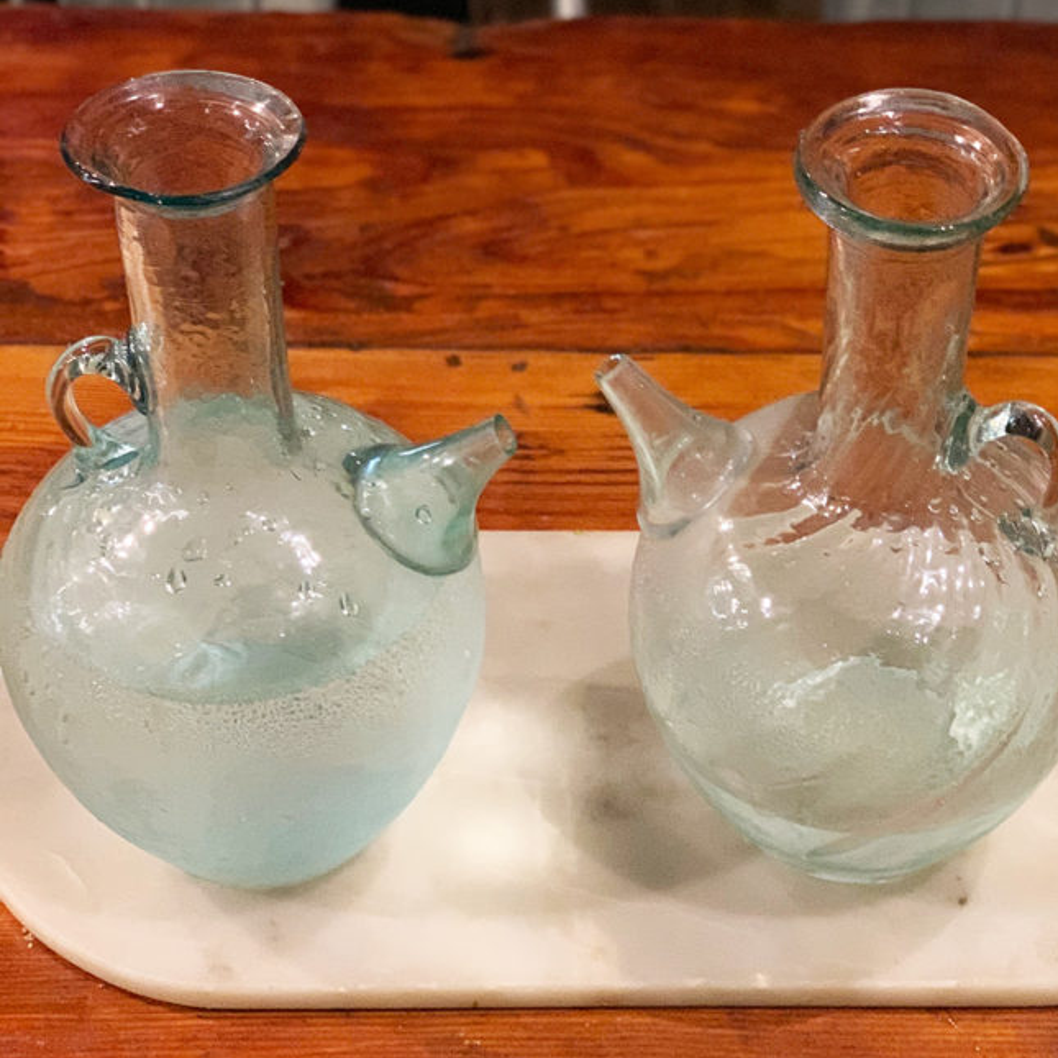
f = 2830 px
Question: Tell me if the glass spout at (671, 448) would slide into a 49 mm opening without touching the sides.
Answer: Yes.

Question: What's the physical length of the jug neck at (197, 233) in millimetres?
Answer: 92 mm.

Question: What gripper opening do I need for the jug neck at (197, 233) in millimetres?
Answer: 40 mm.

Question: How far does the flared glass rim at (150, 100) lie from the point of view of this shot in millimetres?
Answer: 724 mm.

